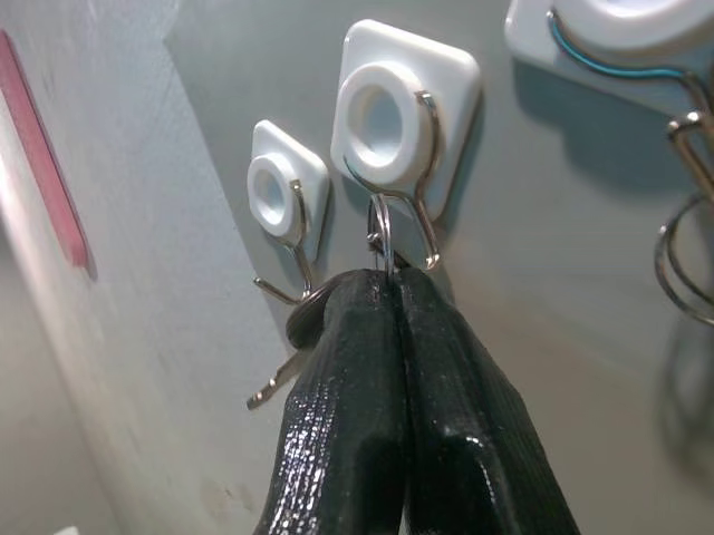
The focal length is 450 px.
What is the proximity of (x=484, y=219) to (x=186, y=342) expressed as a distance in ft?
1.00

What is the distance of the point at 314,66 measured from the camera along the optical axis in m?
0.13

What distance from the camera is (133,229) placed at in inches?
14.60

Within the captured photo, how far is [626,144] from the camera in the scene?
0.08m

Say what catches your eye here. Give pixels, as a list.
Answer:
- thin wire ring (382, 237)

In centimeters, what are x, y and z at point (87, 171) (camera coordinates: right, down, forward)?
(-25.4, -8.9, 42.9)

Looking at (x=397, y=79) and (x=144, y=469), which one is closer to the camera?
(x=397, y=79)

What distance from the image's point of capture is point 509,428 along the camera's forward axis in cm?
6.0

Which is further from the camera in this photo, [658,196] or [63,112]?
[63,112]

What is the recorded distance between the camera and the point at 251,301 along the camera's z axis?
0.762 ft

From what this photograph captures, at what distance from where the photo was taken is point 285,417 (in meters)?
0.06

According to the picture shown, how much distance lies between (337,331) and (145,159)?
27.3cm

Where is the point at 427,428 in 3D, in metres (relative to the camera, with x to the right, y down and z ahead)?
(0.010, 0.022, 0.061)

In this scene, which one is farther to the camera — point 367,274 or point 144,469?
point 144,469

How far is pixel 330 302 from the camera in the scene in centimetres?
9.6

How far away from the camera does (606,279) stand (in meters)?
0.09

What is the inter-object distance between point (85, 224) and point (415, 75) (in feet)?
1.67
